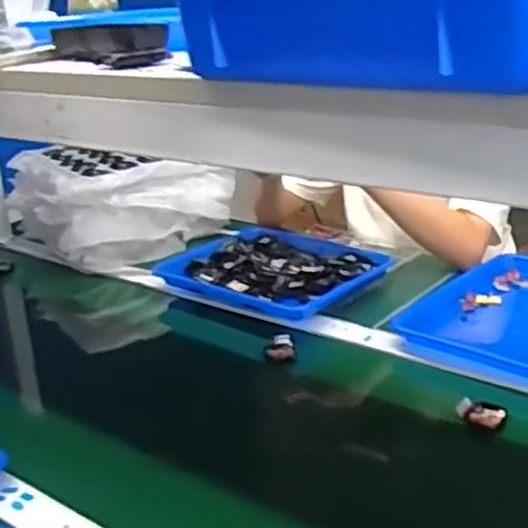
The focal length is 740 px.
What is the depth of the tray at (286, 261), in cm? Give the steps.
Opposite edges: (154, 273), (391, 258)
Physical size ~ 38.4 cm
Size in the image = sqrt((391 - 154)**2 + (273 - 258)**2) = 237 px
Distance = focal length * physical size / size in the image = 740 * 38.4 / 237 = 119.9 cm
